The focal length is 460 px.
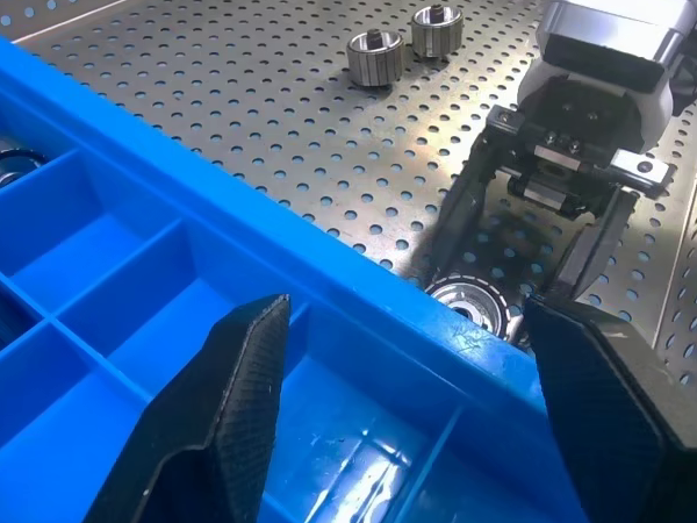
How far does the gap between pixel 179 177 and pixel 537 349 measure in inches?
4.62

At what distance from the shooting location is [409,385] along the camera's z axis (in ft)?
0.449

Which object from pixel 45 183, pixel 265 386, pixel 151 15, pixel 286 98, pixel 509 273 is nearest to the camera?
pixel 265 386

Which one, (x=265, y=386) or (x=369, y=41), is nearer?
(x=265, y=386)

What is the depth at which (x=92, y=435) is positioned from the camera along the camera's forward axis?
0.144 metres

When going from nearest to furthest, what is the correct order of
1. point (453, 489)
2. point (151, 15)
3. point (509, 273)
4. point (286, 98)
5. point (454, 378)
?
point (454, 378), point (453, 489), point (509, 273), point (286, 98), point (151, 15)

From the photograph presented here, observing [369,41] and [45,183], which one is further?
[369,41]

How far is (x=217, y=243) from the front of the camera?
0.502ft

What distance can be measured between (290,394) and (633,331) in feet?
0.370

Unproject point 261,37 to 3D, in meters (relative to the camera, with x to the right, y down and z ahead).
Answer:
(-0.061, -0.157, 0.320)

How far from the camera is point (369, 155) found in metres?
0.255

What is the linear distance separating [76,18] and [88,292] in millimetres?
271

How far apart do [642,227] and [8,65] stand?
292 millimetres

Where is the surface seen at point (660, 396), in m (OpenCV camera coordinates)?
(0.044, 0.019, 0.062)

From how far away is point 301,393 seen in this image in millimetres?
158

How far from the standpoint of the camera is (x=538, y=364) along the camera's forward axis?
95mm

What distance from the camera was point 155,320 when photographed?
0.556ft

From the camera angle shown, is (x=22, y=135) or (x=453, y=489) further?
(x=22, y=135)

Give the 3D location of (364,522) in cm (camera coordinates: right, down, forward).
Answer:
(0.5, 8.1, 13.7)

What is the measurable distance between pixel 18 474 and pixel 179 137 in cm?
17.4

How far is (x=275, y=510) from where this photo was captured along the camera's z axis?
10.7cm

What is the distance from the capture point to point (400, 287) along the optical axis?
128mm

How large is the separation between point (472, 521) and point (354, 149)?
0.189 m
